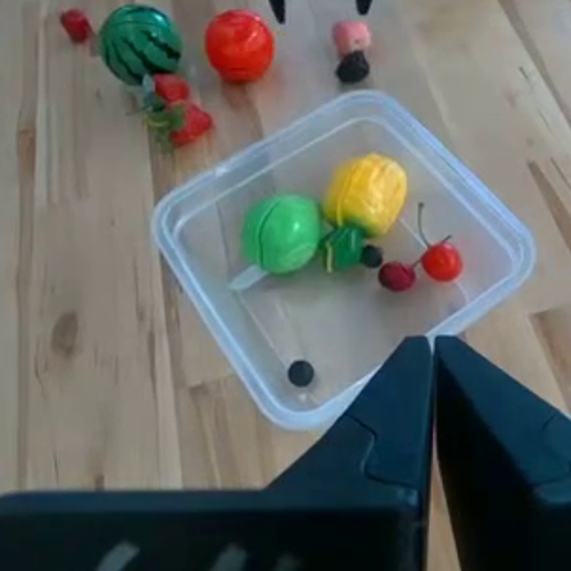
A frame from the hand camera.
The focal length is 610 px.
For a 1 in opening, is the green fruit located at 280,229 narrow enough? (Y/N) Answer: N
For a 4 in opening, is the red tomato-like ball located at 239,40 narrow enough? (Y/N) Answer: Y
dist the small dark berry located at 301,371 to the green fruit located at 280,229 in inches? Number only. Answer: 3.4
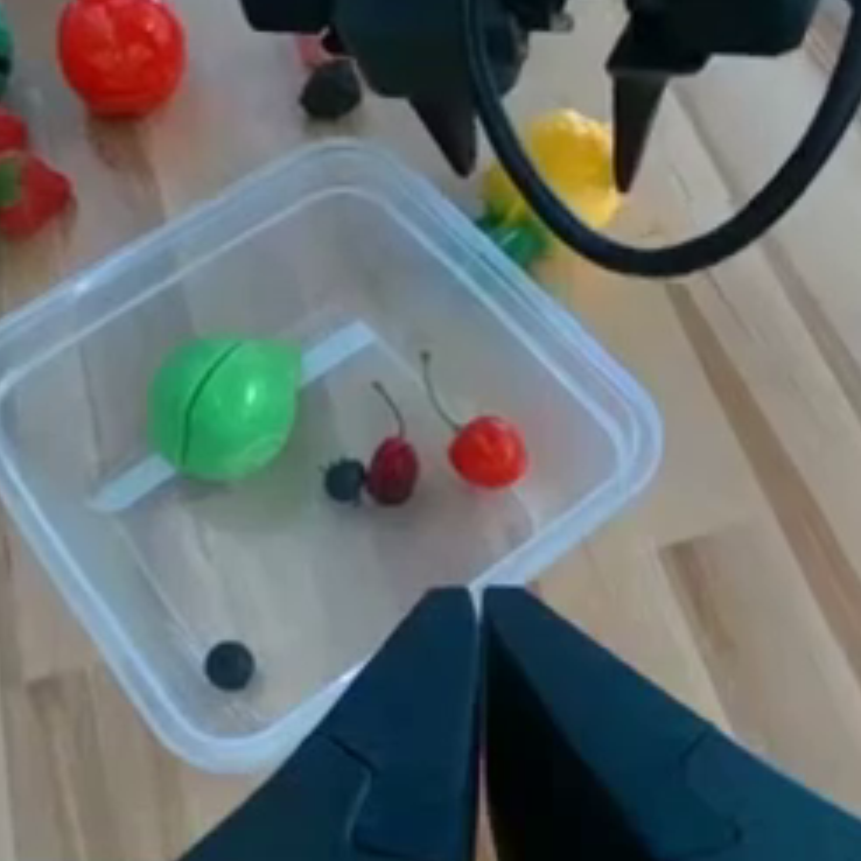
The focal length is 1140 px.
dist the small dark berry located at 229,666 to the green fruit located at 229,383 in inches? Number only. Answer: 3.6
